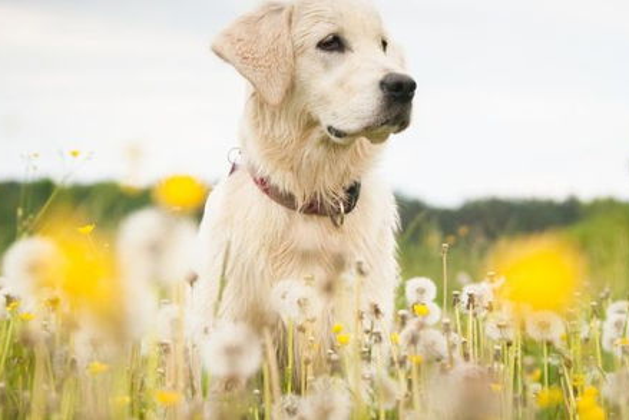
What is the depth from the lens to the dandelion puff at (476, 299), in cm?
368.6
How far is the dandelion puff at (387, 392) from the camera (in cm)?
302.5
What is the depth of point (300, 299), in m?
3.705
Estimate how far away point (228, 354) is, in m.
2.744
